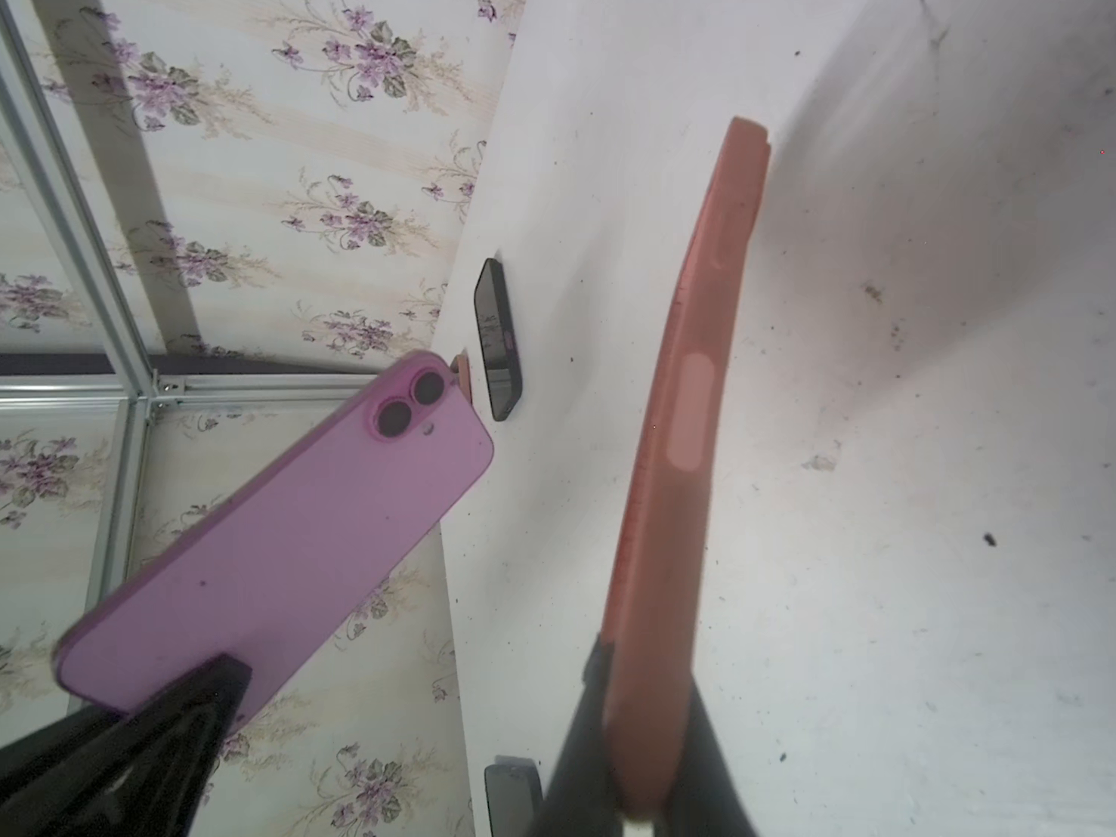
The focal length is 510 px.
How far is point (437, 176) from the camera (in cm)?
62.8
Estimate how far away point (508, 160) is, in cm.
50.9
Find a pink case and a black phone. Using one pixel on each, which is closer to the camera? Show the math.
Pink case: pixel (255, 586), depth ≈ 18.3 cm
Black phone: pixel (491, 294), depth ≈ 52.2 cm
Depths: 18.3 < 52.2
Closer to the camera: pink case
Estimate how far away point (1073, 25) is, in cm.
13.1
